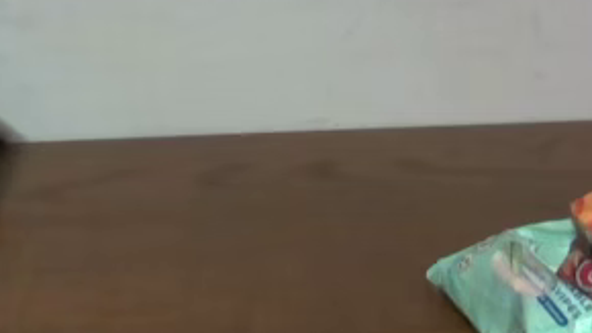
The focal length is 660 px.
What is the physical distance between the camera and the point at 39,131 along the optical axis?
1.951ft

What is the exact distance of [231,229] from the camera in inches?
18.46

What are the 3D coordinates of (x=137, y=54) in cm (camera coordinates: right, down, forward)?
(-13.9, -9.8, 57.8)

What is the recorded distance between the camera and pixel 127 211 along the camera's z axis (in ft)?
1.600

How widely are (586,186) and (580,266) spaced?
0.640 ft

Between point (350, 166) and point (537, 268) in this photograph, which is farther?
point (350, 166)

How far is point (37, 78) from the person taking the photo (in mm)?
574

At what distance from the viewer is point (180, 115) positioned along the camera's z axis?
607 mm

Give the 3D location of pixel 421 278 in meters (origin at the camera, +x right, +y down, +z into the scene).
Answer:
(0.075, 0.070, 0.425)

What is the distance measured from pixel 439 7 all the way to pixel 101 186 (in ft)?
1.047

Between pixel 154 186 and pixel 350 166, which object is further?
pixel 350 166

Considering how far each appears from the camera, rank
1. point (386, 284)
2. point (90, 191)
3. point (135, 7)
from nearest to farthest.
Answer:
point (386, 284) < point (90, 191) < point (135, 7)

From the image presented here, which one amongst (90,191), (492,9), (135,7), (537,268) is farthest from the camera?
(492,9)

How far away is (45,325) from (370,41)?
0.372 meters

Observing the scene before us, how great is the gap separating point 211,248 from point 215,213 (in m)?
0.049

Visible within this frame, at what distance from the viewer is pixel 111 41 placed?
0.571 meters

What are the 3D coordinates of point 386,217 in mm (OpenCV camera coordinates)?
(62, 37, 492)

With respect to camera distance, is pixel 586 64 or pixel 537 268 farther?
pixel 586 64

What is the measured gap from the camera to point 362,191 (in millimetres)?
527

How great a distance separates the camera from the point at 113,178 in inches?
21.13

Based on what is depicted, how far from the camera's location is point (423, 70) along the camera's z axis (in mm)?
620

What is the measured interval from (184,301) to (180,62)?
26.3 cm

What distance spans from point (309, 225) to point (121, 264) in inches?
5.38
